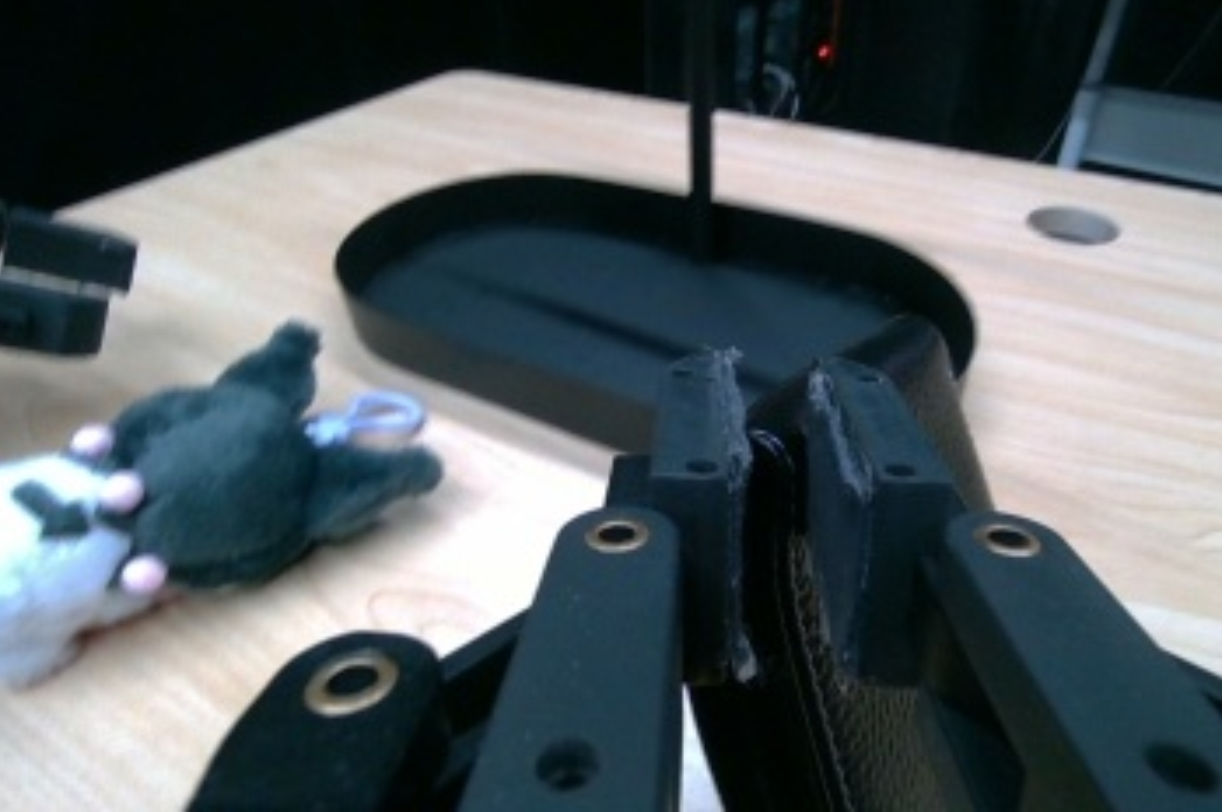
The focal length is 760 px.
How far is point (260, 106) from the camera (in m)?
1.11
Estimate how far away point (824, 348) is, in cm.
33.4
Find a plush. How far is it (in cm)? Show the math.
Position in the image: (190, 495)
Endpoints: (127, 410), (213, 586)
Span in pixels = sqrt((213 - 127)^2 + (586 - 410)^2) = 196 px
True span: about 5.9 cm
Depth = focal length * true span / span in pixels = 760 * 5.9 / 196 = 22.9 cm
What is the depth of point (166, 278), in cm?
39.7
